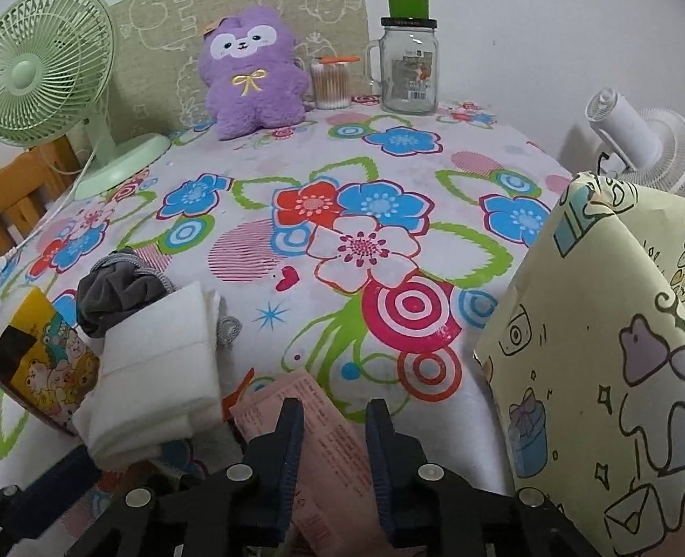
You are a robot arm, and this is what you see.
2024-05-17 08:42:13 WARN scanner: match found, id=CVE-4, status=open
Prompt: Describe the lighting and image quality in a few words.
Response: Indoor light, slightly soft and grainy

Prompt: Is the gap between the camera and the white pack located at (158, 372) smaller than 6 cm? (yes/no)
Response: No.

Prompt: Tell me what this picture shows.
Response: A black two-jaw gripper reaches over a table with a colourful floral cloth, which holds a pink packet, a folded white item, a purple plush toy, a green fan, a glass jar and a patterned paper bag or box.

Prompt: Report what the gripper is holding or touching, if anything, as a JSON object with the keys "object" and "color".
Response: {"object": "flat packet with printed text", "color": "pink"}

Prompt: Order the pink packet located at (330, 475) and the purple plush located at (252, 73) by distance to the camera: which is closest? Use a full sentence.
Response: When the pink packet located at (330, 475) and the purple plush located at (252, 73) are compared by distance to the camera, the closer is the pink packet.

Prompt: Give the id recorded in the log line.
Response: The id recorded is CVE-4.

